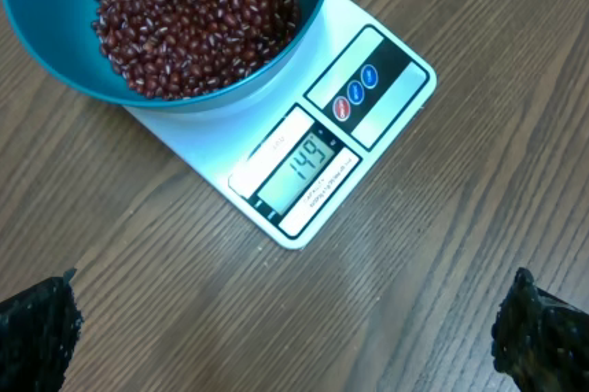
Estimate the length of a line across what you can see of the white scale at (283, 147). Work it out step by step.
Physical size ≈ 15.1 cm
Edge pixels: (211, 183), (363, 11)
Apparent size = √((363 − 211)² + (183 − 11)²) = 230 px
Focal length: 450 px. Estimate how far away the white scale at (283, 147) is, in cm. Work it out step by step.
Distance from the camera = focal length × physical size / apparent size = 450 × 15.1 / 230 = 29.5 cm
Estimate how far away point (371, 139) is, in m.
0.285
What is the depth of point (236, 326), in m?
0.275
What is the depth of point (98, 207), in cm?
29.3
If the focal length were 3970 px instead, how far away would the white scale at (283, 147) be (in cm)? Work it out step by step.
Distance from the camera = focal length × physical size / apparent size = 3970 × 15.1 / 230 = 260.6 cm
